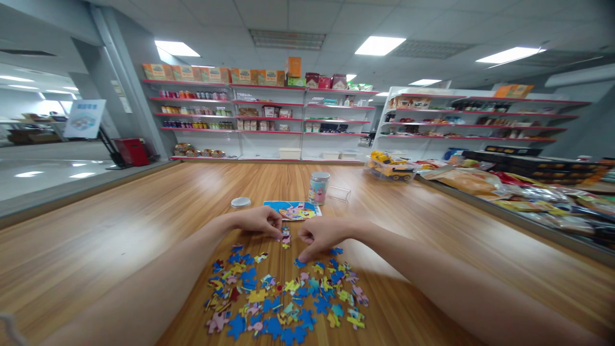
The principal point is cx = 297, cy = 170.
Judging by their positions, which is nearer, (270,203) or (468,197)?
(270,203)

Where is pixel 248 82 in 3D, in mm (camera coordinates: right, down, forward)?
(-725, -1749, 2237)

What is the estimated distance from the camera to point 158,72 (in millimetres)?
2003

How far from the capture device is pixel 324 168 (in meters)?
0.82

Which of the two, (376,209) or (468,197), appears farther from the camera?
(468,197)

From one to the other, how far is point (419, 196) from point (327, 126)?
2.51 meters

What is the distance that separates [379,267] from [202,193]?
0.54 metres

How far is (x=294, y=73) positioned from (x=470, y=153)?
232.7 centimetres

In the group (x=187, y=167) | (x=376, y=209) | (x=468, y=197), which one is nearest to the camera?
(x=376, y=209)

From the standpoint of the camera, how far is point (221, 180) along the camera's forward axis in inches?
24.32

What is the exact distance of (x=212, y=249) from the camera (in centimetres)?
23.7

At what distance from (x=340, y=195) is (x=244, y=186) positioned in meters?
0.36

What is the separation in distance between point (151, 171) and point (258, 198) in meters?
0.61

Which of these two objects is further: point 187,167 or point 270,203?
point 187,167

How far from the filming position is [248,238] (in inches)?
12.44

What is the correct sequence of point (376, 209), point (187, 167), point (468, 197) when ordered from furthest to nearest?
point (187, 167)
point (468, 197)
point (376, 209)

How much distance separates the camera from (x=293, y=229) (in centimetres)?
34.3

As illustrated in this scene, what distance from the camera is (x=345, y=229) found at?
0.812 feet

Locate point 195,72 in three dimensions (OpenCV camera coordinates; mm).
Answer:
(-1406, -1804, 2073)

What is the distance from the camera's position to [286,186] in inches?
22.63

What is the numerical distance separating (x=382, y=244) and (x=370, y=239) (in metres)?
0.02

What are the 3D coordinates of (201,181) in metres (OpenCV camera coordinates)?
(-0.391, 0.056, 0.609)

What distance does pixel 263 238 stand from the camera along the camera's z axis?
1.040ft
